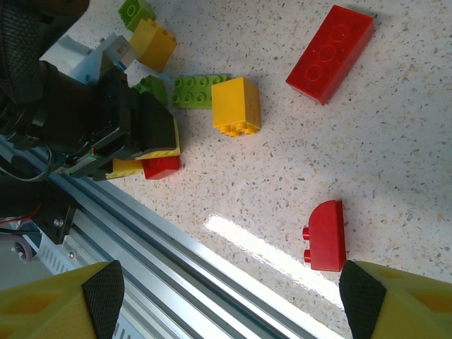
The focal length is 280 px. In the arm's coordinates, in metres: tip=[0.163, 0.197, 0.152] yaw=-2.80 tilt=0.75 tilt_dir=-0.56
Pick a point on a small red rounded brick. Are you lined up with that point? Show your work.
Small red rounded brick: at (326, 236)
Where the gripper would land, going straight down: (313, 237)
Gap right in the picture: about 0.009 m
Gap up in the picture: about 0.001 m
Picture right, in the arm's axes = (cos(yaw), sin(yaw)) = (cos(-2.80), sin(-2.80)) = (-0.942, -0.335)
Picture up, in the arm's axes = (-sin(yaw), cos(yaw)) = (0.335, -0.942)
Move = gap right * picture right + gap up * picture up = 0.009 * (-0.942, -0.335) + 0.001 * (0.335, -0.942) = (-0.008, -0.004) m
Target = tip + move = (0.163, 0.197) + (-0.008, -0.004) = (0.155, 0.193) m
Distance to move = sqrt((-0.008)^2 + (-0.004)^2) = 0.009 m
Lined up (within 0.02 m)? 0.009 < 0.02, so yes
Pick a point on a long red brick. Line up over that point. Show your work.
Long red brick: at (330, 53)
Where the gripper would land, going straight down: (313, 237)
Gap right in the picture: about 0.016 m
Gap up in the picture: about 0.132 m
Picture right, in the arm's axes = (cos(yaw), sin(yaw)) = (cos(-2.80), sin(-2.80)) = (-0.942, -0.335)
Picture up, in the arm's axes = (-sin(yaw), cos(yaw)) = (0.335, -0.942)
Move = gap right * picture right + gap up * picture up = 0.016 * (-0.942, -0.335) + 0.132 * (0.335, -0.942) = (0.029, -0.130) m
Target = tip + move = (0.163, 0.197) + (0.029, -0.130) = (0.192, 0.067) m
Distance to move = sqrt(0.029^2 + (-0.130)^2) = 0.133 m
Already lined up (within 0.02 m)? 0.133 >= 0.02, so no
